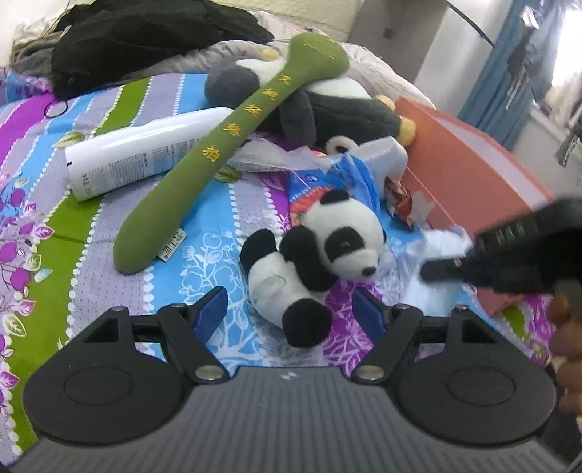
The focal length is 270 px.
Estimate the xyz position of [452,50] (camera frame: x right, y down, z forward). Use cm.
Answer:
(125.9, -139.4, 149.7)

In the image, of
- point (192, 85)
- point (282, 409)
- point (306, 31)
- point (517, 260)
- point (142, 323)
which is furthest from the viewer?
point (306, 31)

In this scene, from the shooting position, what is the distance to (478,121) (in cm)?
191.3

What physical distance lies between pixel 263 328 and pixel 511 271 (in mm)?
180

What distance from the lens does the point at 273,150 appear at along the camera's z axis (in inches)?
11.93

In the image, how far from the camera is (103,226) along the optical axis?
7.97 inches

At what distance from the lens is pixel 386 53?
1855mm

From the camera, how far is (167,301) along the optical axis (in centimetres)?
17.3

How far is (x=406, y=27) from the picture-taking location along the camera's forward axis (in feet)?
5.242

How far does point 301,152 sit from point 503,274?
25.9 cm

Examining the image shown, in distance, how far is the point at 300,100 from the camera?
332 millimetres

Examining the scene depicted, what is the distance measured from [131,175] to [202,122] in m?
0.095

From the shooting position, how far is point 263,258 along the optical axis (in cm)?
18.7

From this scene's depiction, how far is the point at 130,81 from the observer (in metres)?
0.397

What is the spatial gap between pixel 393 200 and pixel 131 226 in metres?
0.288

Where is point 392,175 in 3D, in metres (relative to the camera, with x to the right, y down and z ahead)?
(0.127, -0.067, 0.320)

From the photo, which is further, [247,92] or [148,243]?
[247,92]

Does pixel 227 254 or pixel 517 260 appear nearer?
pixel 517 260

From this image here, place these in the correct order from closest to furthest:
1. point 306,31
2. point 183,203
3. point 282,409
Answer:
1. point 282,409
2. point 183,203
3. point 306,31

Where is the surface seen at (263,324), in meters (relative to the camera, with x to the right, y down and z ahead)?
(-0.019, 0.067, 0.182)

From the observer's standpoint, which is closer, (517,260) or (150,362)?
(150,362)

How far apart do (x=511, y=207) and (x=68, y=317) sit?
1.352 feet

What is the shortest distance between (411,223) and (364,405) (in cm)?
29.9
